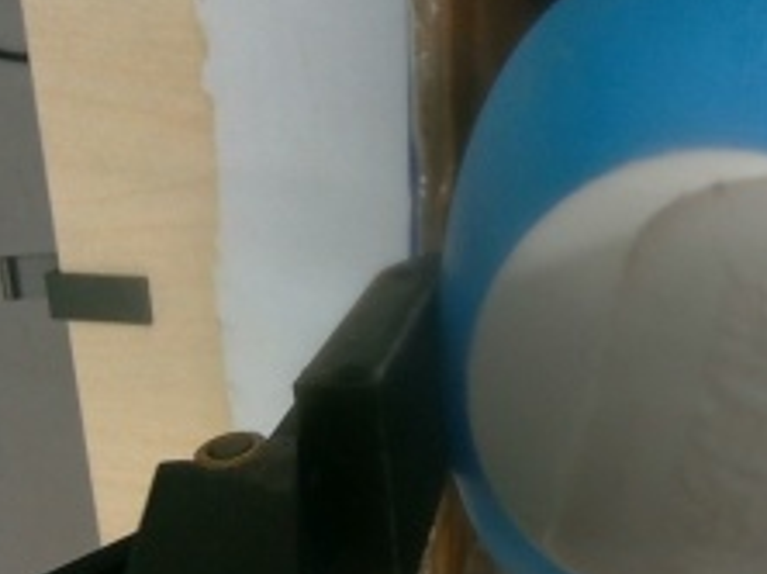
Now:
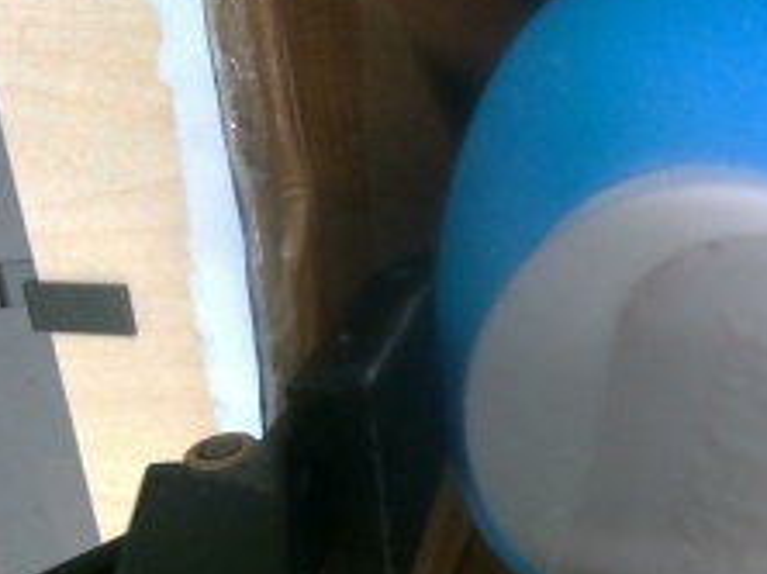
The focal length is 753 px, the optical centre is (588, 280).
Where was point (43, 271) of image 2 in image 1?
[66, 262]
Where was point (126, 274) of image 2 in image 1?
[148, 267]
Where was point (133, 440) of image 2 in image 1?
[141, 426]
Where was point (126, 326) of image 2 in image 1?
[143, 316]
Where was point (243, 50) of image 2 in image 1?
[430, 60]
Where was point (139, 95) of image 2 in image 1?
[176, 103]
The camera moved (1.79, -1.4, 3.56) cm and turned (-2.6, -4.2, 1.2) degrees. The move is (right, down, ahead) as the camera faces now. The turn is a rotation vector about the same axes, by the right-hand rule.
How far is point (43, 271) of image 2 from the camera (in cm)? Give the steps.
Same point in image 1: (66, 262)
Lens distortion: small
Without the rotation = (66, 262) rotated by (2.6, 4.2, -1.2) degrees = (143, 239)
Disparity in x = 143 − 43 = 100 px
Pixels from centre = 143 − 588 = -445 px
Depth = (focal length × move right − pixels from centre × move ahead) ÷ disparity = (753 × 1.79 − (-445) × 3.56) ÷ 100 = (1347.87 − (-1584.2)) ÷ 100 = 2932.07 ÷ 100 = 29.3 cm
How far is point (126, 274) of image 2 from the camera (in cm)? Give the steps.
Same point in image 1: (148, 267)
Lens distortion: small
Without the rotation = (148, 267) rotated by (2.6, 4.2, -1.2) degrees = (218, 242)
Disparity in x = 218 − 126 = 92 px
Pixels from centre = 218 − 588 = -370 px
Depth = (focal length × move right − pixels from centre × move ahead) ÷ disparity = (753 × 1.79 − (-370) × 3.56) ÷ 92 = (1347.87 − (-1317.2)) ÷ 92 = 2665.07 ÷ 92 = 29.0 cm
